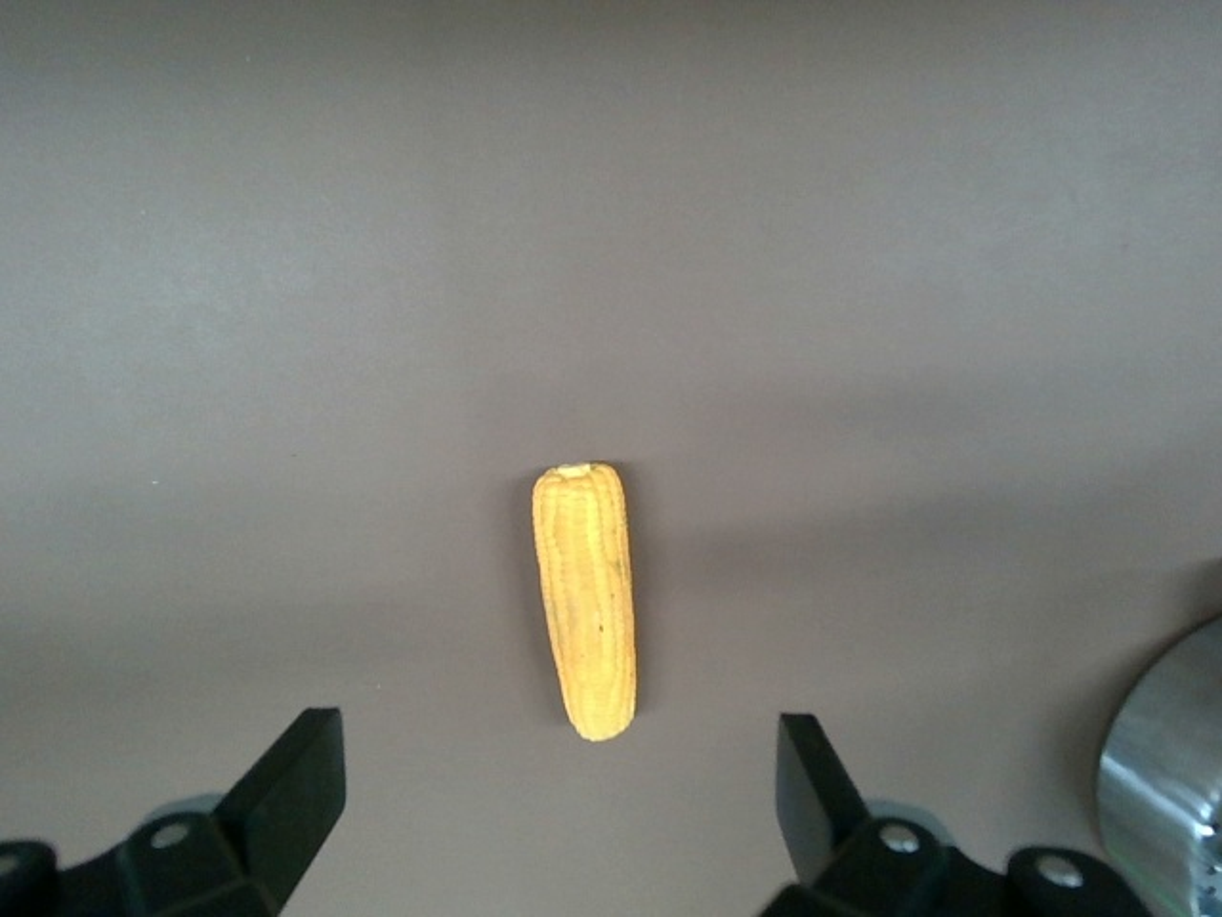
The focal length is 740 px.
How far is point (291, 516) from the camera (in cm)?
42.1
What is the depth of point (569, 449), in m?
0.417
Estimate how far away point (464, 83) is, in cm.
38.1
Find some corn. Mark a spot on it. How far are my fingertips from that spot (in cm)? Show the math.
Where the fingertips would meet: pixel (567, 730), depth ≈ 16.4 cm
Corn: pixel (579, 497), depth ≈ 37.8 cm
Forward = object depth - fingertip depth = 37.8 - 16.4 = 21.4 cm
Right of the fingertips ≈ -0.8 cm
Down from the fingertips ≈ -4.1 cm
Total distance = √(forward² + right² + down²) = √(21.4² + (-0.8)² + (-4.1)²) = 21.8 cm
